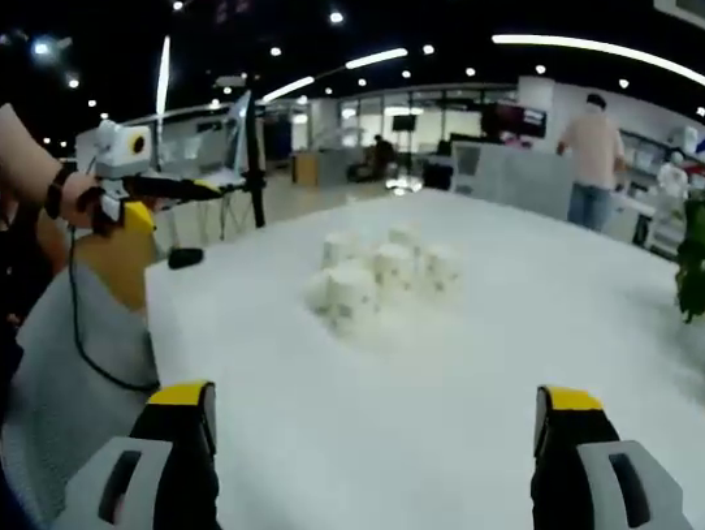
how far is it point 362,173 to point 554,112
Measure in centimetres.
My estimate is 391 centimetres.
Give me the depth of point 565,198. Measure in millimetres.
It's about 825 millimetres away.
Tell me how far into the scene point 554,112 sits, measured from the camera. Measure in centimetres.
Depth: 323 centimetres.
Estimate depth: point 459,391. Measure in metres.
Depth: 0.25 metres.
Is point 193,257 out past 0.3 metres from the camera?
Yes.
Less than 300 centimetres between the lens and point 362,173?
No.
